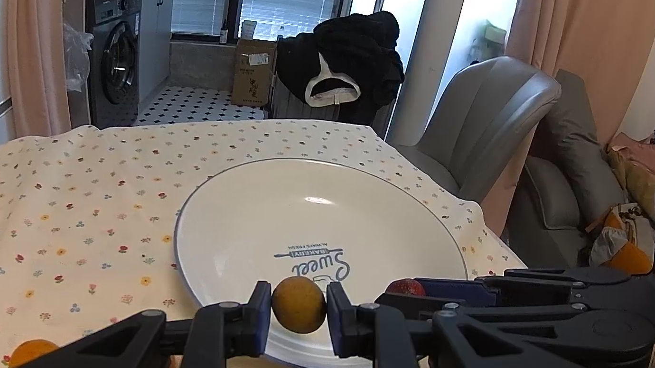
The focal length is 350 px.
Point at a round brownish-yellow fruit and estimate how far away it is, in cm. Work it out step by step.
Location: (298, 312)
Opposite edges: (298, 276), (298, 333)
Size in pixels = 333 − 276 = 57 px
Actual size ≈ 2.3 cm
Depth = focal length × actual size ÷ size in pixels = 350 × 2.3 ÷ 57 = 14.1 cm
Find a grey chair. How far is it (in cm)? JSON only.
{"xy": [490, 122], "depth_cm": 94.6}
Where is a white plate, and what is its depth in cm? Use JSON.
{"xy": [328, 212], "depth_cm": 30.8}
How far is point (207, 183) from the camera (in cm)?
26.3
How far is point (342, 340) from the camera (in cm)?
9.9
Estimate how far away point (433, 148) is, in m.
1.188
